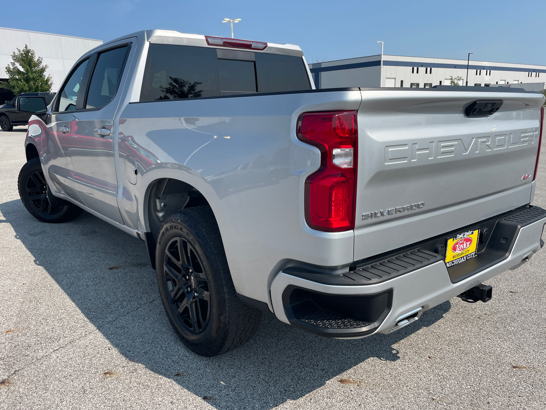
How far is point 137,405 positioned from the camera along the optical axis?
87.0 inches

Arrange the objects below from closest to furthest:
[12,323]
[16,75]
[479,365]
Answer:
1. [479,365]
2. [12,323]
3. [16,75]

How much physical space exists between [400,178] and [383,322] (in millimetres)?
647

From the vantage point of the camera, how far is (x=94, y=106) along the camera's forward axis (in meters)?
3.72

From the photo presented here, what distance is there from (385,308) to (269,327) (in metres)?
1.27

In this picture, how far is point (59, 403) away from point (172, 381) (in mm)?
584

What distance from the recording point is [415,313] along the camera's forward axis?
1995 millimetres

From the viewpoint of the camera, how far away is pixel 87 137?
143 inches

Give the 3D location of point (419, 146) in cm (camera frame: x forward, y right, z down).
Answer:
(192, 67, -27)

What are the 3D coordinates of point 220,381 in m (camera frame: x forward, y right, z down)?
(2.41, -0.30, 1.01)

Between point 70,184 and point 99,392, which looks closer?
point 99,392

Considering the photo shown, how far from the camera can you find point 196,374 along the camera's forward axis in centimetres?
248

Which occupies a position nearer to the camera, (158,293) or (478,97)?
(478,97)

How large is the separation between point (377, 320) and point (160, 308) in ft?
6.46

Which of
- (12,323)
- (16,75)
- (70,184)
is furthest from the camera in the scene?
(16,75)

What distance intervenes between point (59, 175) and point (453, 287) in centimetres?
407

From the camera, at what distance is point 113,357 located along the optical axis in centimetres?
264

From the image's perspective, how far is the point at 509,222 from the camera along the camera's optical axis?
2.56m

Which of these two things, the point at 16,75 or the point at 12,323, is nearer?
the point at 12,323

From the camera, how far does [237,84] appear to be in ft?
12.3

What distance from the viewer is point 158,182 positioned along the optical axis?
115 inches

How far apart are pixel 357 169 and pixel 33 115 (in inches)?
182

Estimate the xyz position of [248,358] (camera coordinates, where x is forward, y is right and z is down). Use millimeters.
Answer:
(2612, -153, 955)
